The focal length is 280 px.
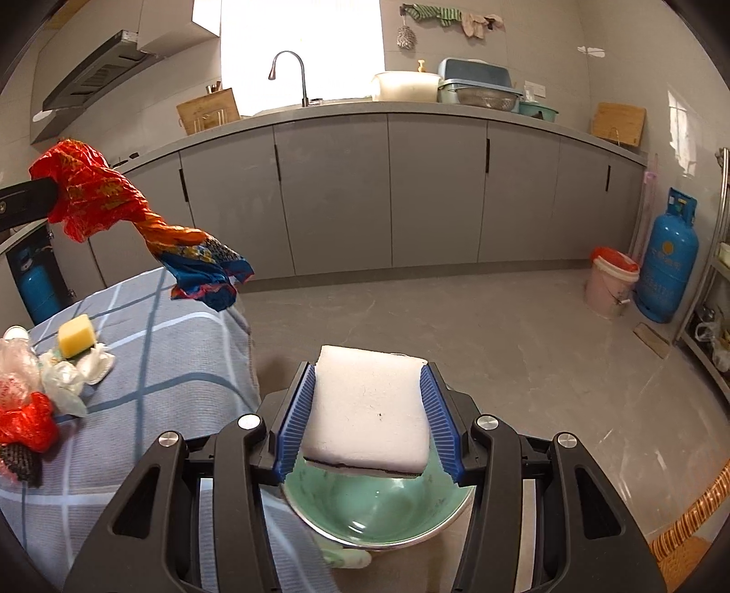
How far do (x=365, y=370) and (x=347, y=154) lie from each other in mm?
1003

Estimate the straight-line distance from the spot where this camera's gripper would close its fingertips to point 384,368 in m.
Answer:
0.009

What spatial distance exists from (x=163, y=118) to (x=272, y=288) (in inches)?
54.07

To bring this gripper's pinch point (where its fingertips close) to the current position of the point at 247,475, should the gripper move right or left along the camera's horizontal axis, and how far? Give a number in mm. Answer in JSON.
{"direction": "left", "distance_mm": 31}

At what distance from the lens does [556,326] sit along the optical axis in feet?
3.11

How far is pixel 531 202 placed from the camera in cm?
107.2

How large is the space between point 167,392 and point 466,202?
3.824 feet

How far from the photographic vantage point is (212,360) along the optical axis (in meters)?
0.23

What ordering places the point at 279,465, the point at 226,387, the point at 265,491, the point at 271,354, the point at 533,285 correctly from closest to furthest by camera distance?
1. the point at 279,465
2. the point at 265,491
3. the point at 226,387
4. the point at 271,354
5. the point at 533,285

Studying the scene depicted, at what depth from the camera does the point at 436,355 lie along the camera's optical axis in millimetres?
900

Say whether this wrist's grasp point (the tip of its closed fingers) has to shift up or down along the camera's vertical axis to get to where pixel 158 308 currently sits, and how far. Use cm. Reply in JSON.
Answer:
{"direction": "up", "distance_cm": 2.6}

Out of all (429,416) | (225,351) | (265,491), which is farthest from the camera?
(225,351)

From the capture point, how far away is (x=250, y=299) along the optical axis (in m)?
1.22

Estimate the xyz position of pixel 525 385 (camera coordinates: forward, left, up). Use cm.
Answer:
(74.8, -49.7, -26.7)

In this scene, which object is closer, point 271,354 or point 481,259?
point 271,354

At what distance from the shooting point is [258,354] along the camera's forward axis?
0.94 meters

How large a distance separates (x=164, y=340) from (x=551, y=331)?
1.17 meters

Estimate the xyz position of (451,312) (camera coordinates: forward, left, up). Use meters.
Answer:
(1.077, -0.338, -0.049)

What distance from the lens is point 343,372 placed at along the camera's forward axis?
4.86 inches

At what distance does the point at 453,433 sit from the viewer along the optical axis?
74 mm

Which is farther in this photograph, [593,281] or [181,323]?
[593,281]

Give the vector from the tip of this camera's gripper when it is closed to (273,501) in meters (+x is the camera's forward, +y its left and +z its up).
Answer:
(0.048, 0.076, -0.127)

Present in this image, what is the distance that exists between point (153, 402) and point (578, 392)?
3.359 ft

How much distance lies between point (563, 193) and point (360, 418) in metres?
1.45

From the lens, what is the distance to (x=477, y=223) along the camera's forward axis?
1.13 metres

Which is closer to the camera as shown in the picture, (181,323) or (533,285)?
(181,323)

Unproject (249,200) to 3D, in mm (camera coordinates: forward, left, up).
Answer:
(1012, 465, 396)
